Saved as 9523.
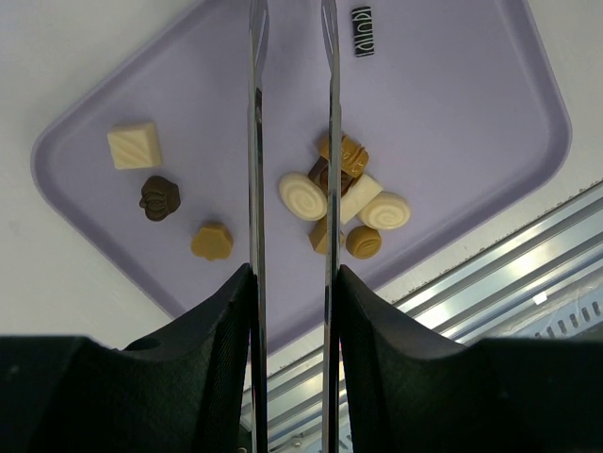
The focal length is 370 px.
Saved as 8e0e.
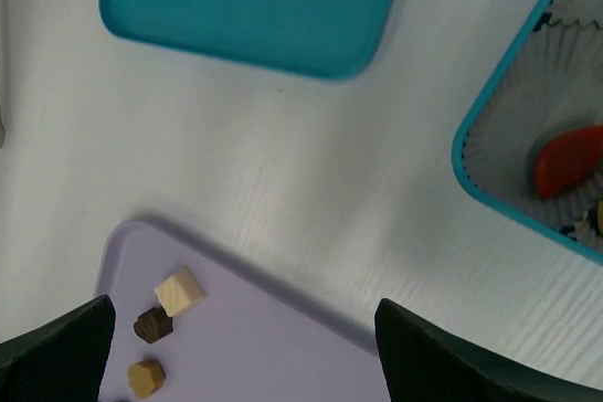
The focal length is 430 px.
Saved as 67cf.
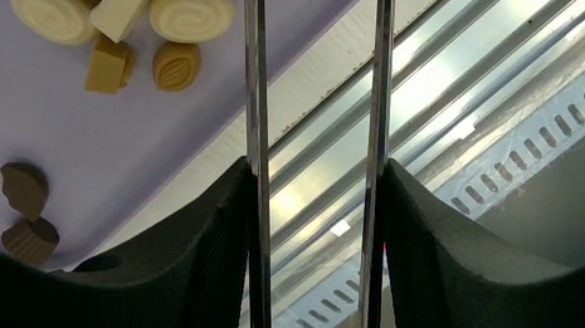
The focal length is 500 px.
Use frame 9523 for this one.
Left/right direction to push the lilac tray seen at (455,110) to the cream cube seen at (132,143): left.
